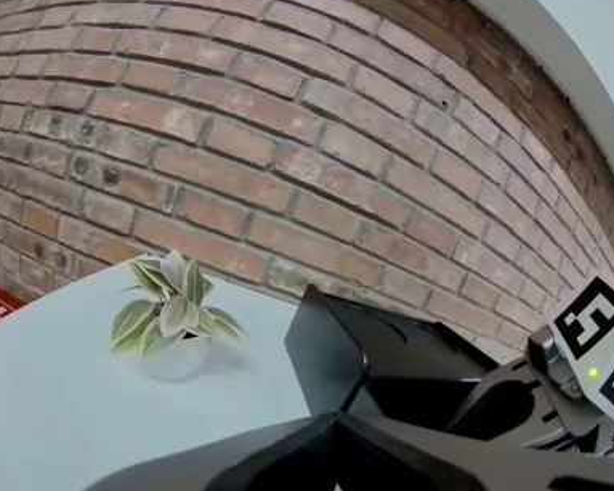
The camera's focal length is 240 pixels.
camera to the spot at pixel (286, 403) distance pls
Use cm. 18.1 centimeters
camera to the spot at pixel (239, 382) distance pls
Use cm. 18.8 centimeters
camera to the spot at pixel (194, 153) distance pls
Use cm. 36.4 centimeters
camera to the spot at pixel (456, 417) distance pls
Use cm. 16.2 centimeters
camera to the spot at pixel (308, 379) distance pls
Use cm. 19.7 centimeters
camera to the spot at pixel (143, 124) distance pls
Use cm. 34.9 centimeters
